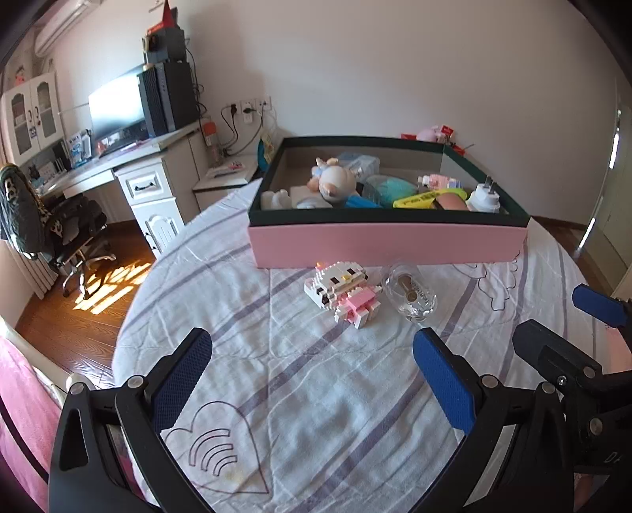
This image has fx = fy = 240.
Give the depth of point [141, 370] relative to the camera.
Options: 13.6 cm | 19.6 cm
13.6 cm
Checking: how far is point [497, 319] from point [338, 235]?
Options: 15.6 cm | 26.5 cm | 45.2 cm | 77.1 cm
15.6 cm
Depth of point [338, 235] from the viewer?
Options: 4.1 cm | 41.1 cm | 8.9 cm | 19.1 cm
19.1 cm
